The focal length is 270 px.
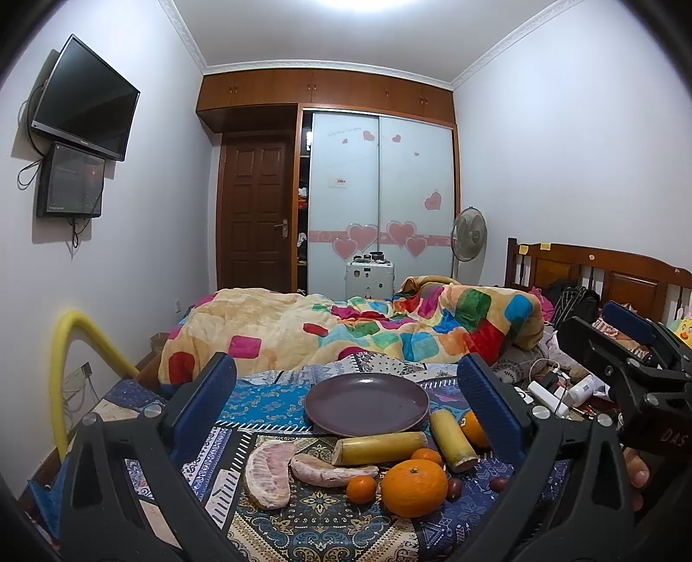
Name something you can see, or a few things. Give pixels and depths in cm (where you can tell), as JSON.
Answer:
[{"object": "colourful patchwork quilt", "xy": [346, 333], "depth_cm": 76.5}, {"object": "wooden headboard", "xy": [606, 276]}, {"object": "yellow foam tube", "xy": [58, 367]}, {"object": "empty purple plate", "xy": [366, 404], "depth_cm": 39.7}]

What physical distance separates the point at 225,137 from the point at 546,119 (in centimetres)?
303.9

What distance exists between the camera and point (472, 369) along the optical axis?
0.097 m

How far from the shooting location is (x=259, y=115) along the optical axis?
7.018 feet

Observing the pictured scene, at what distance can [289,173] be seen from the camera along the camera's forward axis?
2.642 m

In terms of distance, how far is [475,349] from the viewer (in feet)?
2.365

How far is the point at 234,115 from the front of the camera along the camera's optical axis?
2.066 meters

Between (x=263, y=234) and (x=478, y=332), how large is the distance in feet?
7.915

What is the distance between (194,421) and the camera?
0.069m

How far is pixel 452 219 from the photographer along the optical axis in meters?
2.360

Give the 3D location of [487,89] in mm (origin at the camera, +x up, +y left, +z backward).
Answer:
(1629, -1203, -1610)

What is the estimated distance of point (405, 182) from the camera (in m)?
2.256

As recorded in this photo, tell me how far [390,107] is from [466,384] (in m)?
2.626

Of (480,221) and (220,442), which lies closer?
(220,442)

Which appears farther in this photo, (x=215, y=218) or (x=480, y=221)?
(x=215, y=218)

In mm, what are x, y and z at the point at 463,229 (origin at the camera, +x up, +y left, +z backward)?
(373, -877, -1842)

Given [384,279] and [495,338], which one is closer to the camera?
[495,338]

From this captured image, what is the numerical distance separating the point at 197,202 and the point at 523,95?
2971mm
